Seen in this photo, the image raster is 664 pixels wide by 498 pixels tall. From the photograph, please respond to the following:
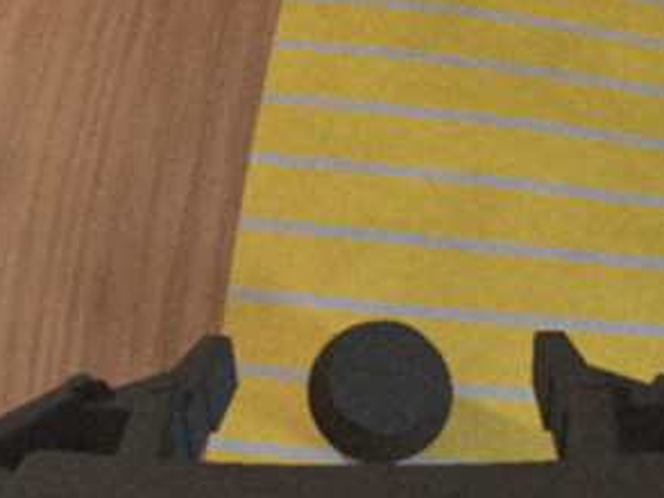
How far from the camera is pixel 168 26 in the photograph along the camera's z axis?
0.353 metres

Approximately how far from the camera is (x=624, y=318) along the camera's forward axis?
298 millimetres

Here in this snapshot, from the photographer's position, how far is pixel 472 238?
311mm

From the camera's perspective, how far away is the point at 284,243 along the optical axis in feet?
1.025

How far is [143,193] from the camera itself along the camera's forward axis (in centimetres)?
32.2

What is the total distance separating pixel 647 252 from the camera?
1.009ft

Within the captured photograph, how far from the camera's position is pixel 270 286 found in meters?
0.306

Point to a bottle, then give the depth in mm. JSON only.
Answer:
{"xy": [379, 392], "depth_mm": 181}
